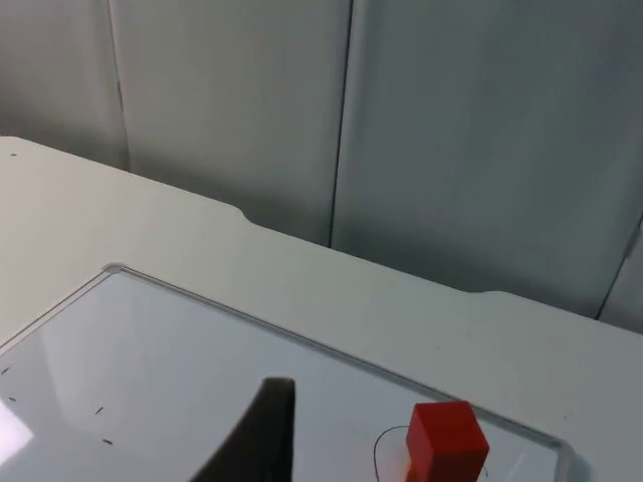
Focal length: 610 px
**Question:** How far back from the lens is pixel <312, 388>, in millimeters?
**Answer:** 663 mm

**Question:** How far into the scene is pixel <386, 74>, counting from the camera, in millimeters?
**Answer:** 792 mm

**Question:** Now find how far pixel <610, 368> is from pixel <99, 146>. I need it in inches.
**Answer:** 35.2 in

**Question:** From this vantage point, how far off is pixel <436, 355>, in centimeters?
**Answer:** 73.1 cm

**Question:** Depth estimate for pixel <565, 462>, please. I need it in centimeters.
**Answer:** 61.1 cm

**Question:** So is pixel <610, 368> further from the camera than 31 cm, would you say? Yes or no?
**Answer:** Yes

